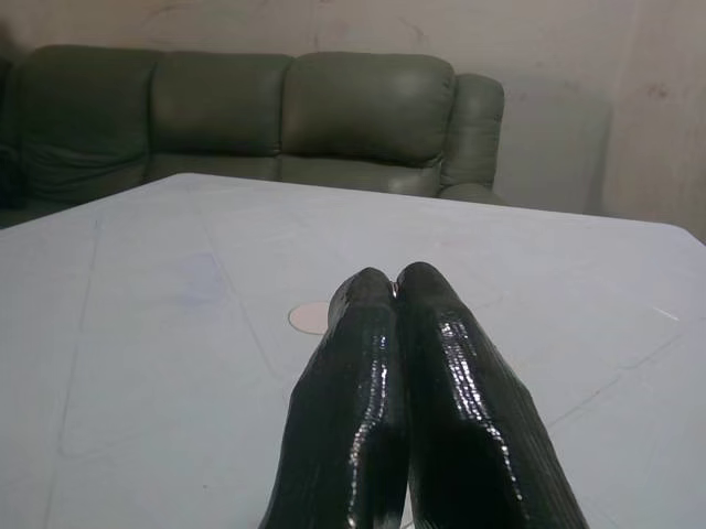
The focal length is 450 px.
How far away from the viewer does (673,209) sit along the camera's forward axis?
968 millimetres

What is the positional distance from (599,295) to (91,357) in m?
0.392

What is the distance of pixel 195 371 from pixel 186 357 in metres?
0.017

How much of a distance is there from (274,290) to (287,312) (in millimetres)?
40

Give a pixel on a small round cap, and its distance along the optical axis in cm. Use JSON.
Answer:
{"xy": [310, 316], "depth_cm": 33.0}

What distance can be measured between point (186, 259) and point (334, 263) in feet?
0.454

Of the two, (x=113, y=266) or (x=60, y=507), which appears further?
(x=113, y=266)

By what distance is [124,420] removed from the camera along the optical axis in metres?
0.228

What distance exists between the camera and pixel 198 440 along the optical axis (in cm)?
21.8

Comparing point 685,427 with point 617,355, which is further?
point 617,355

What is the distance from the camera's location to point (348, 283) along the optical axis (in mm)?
100

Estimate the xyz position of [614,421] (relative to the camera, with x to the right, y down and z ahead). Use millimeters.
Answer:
(142, 87, 243)

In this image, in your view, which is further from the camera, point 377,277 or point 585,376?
point 585,376

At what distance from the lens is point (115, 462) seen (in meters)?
0.204

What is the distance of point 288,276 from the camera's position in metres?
0.393

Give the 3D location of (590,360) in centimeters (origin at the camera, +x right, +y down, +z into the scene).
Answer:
(15.7, 6.5, 29.6)

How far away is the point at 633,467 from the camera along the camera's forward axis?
0.703 feet

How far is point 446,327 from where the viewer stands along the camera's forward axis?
70 millimetres
